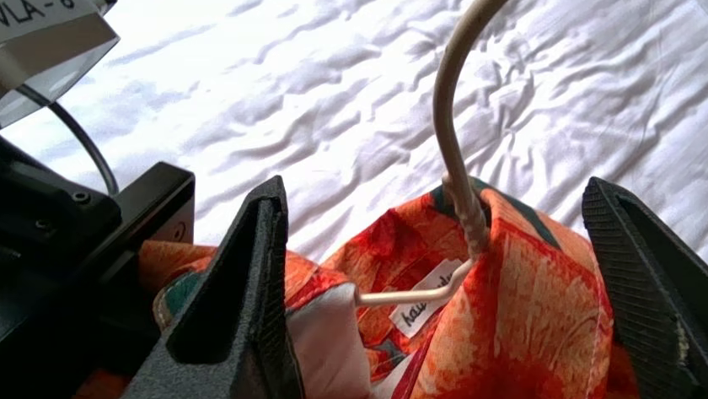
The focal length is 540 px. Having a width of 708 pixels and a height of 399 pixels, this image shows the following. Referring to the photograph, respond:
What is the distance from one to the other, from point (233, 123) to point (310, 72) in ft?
0.36

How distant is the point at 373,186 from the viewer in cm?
59.6

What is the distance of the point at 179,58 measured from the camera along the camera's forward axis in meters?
0.62

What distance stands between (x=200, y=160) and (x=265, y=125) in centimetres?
7.9

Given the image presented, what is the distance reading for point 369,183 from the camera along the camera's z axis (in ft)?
1.96

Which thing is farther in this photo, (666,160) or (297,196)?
(666,160)

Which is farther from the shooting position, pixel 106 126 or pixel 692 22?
pixel 692 22

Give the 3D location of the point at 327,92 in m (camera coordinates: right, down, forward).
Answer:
(-0.029, -0.122, 0.633)

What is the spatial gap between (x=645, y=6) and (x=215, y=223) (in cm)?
67.6

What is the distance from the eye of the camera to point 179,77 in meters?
0.61

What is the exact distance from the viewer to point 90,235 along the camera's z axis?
207 millimetres

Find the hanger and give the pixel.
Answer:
(451, 162)

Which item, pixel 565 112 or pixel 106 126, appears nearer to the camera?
pixel 106 126

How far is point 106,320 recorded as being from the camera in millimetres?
204

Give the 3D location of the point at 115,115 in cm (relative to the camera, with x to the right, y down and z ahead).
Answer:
(-24.2, -8.4, 57.9)

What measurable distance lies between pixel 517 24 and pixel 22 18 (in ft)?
2.13

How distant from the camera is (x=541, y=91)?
68.1 centimetres

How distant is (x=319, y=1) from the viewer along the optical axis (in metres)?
0.68
